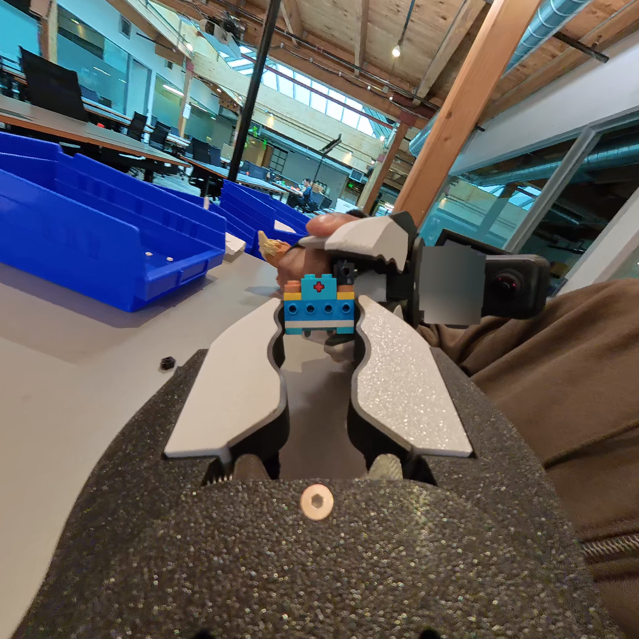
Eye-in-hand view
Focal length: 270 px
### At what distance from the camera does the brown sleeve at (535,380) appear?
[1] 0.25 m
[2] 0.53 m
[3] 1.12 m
[1] 0.25 m

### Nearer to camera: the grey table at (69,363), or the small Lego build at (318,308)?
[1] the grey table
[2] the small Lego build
[2] the small Lego build

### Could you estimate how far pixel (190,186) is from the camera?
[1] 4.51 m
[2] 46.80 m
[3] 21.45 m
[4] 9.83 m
[1] 4.51 m

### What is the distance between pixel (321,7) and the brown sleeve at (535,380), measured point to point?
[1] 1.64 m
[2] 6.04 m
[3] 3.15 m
[2] 6.04 m

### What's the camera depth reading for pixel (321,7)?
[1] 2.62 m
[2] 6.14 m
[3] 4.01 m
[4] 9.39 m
[3] 4.01 m

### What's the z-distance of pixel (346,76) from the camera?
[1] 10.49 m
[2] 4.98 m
[2] 4.98 m

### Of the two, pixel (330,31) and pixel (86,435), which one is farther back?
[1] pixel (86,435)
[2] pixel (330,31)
[2] pixel (330,31)

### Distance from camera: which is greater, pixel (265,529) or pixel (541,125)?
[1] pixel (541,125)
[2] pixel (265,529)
[1] pixel (541,125)

